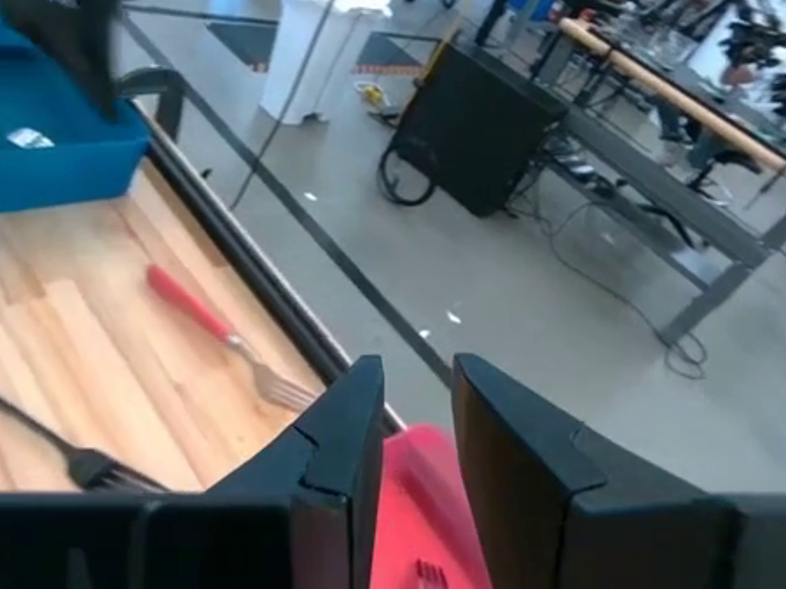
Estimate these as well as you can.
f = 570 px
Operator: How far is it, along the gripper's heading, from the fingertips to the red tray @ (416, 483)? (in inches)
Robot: around 9.7 inches
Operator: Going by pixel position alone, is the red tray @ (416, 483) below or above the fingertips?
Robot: below
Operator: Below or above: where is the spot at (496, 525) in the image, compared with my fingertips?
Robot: below
